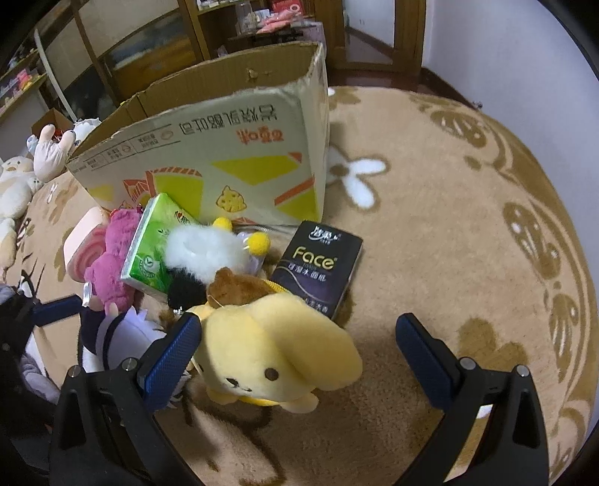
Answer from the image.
depth of pixel (216, 427)
Give it in centimeters. About 11.7 centimeters
depth of pixel (170, 332)
Give it in centimeters. About 8.3 centimeters
depth of pixel (354, 306)
Give it in centimeters. About 14.6 centimeters
depth of pixel (420, 427)
Give it in centimeters. About 9.8 centimeters
depth of pixel (196, 145)
Give it in centimeters. About 11.5 centimeters
depth of pixel (383, 350)
Give it in centimeters. About 12.9 centimeters
Looking at this photo, what's the depth of pixel (200, 383), in centimeters? About 13.3 centimeters
